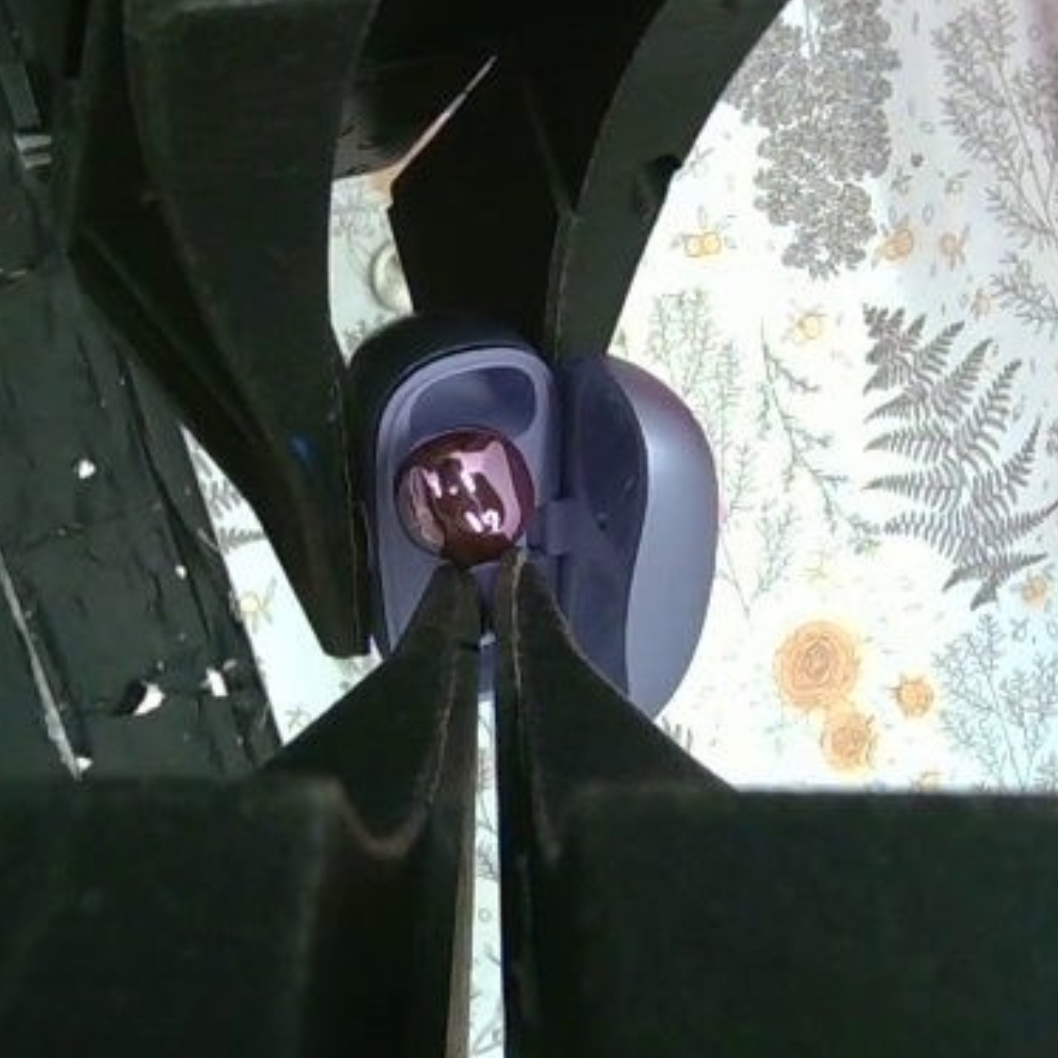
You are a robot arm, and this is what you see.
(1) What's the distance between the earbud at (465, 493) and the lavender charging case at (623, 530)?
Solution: The distance is about 0.9 in.
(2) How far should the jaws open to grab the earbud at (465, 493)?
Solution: 0.7 in or so.
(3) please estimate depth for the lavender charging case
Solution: Depth: 5.8 in.
